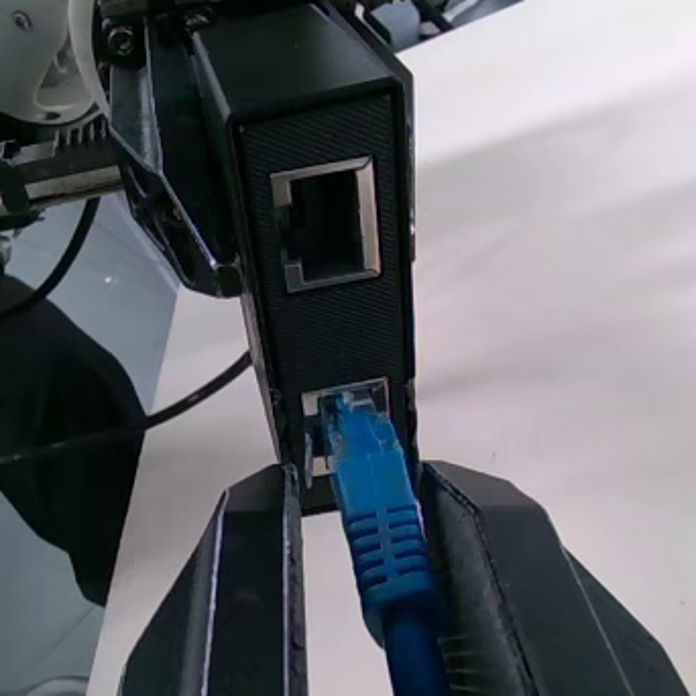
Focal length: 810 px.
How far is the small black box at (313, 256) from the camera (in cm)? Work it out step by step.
True size ≈ 2.1 cm
Edges: (245, 269), (409, 239)
Size in the image = √((409 − 245)² + (269 − 239)²) = 167 px
Distance from the camera = focal length × true size / size in the image = 810 × 2.1 / 167 = 10.2 cm
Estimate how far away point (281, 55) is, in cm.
10.4
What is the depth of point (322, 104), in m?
0.09
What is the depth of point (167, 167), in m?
0.11
